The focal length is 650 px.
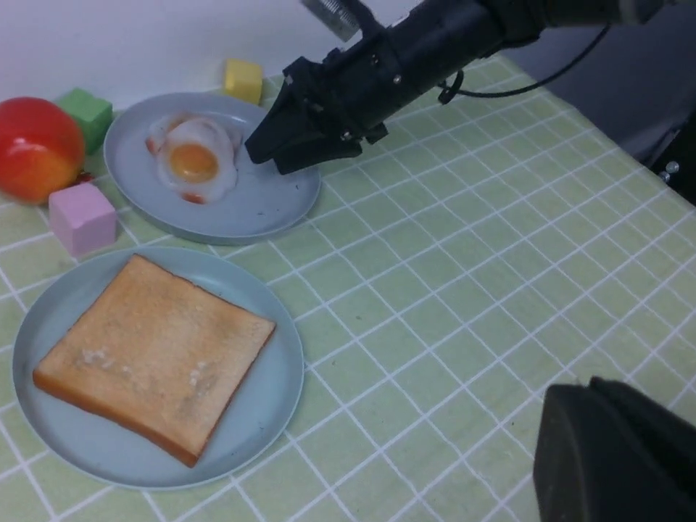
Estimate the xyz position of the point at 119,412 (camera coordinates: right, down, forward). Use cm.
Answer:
(-14.1, 9.3, 40.0)

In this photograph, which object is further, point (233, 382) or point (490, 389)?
point (490, 389)

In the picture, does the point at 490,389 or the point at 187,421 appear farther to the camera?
the point at 490,389

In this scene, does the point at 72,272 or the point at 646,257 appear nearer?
the point at 72,272

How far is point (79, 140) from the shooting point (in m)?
0.505

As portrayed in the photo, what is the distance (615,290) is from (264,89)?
42.8 cm

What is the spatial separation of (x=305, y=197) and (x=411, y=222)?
0.116m

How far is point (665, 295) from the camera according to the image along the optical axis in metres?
0.702

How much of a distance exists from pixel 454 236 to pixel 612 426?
0.574 meters

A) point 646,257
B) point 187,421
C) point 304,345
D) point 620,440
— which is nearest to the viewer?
point 620,440

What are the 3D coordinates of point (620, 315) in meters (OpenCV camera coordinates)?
(0.270, 0.054, 0.658)

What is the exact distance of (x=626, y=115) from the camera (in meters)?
1.426

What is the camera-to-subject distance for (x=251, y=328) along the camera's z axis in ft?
1.505

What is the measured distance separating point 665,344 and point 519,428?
220mm

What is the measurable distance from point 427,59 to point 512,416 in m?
0.285

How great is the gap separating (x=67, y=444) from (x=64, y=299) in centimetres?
11.2

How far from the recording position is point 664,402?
58.9 centimetres

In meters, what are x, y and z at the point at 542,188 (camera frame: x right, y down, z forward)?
(0.229, -0.085, 0.779)

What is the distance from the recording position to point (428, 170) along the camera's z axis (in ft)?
2.419

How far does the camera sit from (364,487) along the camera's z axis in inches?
17.53

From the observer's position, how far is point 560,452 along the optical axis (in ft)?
0.339

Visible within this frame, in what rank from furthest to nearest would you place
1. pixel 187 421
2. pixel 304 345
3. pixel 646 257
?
pixel 646 257 → pixel 304 345 → pixel 187 421

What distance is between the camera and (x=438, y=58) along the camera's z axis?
18.38 inches
